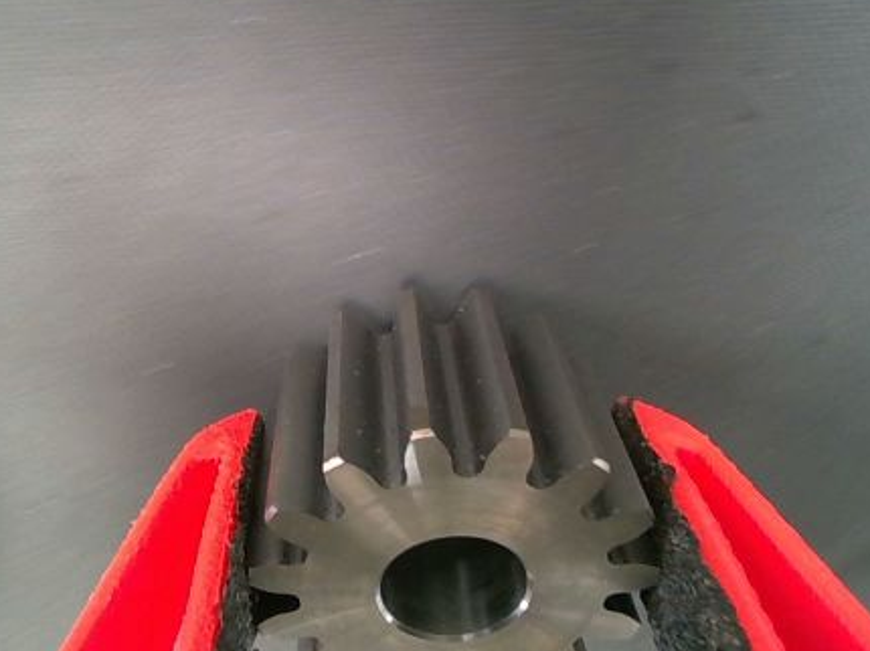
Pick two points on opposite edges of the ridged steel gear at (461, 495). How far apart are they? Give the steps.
True size ≈ 3.7 cm
Edge pixels: (261, 515), (636, 478)
Size in pixels = √((636 - 261)² + (515 - 478)²) = 377 px
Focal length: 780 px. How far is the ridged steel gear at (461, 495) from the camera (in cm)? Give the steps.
Distance from the camera = focal length · true size / size in pixels = 780 · 3.7 / 377 = 7.7 cm
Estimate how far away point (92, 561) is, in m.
0.11
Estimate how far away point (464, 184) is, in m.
0.09
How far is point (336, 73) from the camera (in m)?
0.08
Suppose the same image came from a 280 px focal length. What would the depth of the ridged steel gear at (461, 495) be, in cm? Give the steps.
Distance from the camera = focal length · true size / size in pixels = 280 · 3.7 / 377 = 2.7 cm
